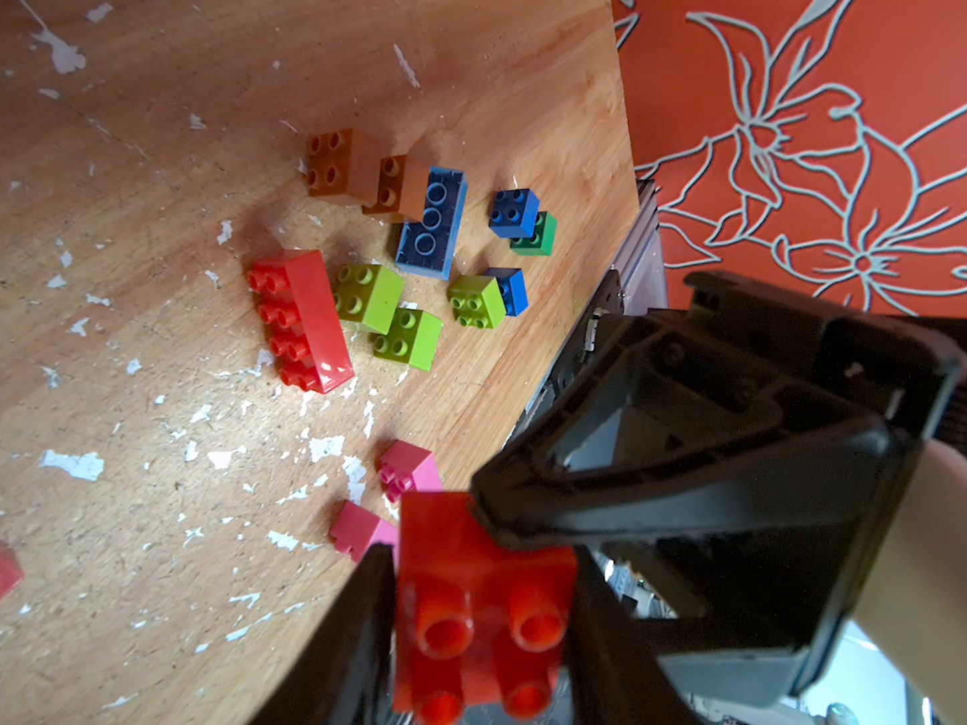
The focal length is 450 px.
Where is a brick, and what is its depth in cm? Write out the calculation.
Pixel: (474, 616)
Edges: (397, 607), (570, 613)
Apparent span = √((570 - 397)² + (613 - 607)²) = 173 px
Physical span ≈ 3.0 cm
Distance = focal length · physical span / apparent span = 450 · 3.0 / 173 = 7.8 cm
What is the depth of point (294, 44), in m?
0.23
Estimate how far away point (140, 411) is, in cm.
18.4
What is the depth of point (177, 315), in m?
0.19
